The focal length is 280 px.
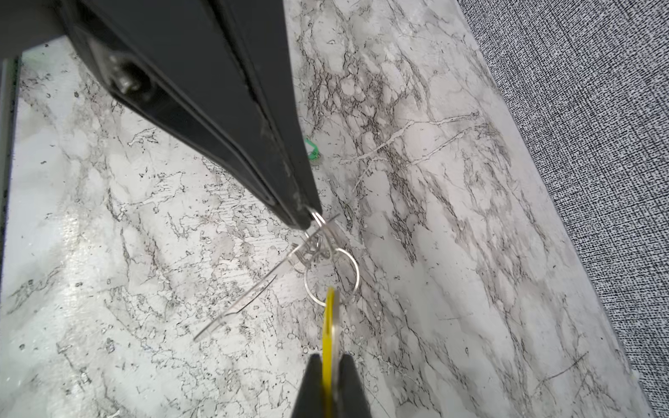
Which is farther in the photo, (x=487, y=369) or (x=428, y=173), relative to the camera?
(x=428, y=173)

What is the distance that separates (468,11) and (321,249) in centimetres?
64.7

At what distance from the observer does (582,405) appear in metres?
0.37

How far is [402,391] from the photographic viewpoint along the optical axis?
0.980ft

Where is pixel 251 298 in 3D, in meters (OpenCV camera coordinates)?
(-0.082, 0.083, 0.280)

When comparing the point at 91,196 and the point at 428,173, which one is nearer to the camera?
the point at 91,196

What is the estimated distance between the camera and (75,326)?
0.754 ft

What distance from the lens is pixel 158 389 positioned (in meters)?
0.23

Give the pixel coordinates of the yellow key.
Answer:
(328,316)

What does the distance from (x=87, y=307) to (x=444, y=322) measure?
1.181 ft

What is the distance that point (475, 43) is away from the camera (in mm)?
589

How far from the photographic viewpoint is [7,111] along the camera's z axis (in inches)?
10.49

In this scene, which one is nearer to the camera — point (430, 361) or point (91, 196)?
point (91, 196)

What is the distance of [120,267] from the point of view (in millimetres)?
254

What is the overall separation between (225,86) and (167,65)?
0.040ft

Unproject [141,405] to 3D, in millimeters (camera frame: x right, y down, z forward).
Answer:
(-155, 149, 227)

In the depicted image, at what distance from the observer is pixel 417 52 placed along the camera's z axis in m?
0.51

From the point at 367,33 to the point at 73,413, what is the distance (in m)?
0.56
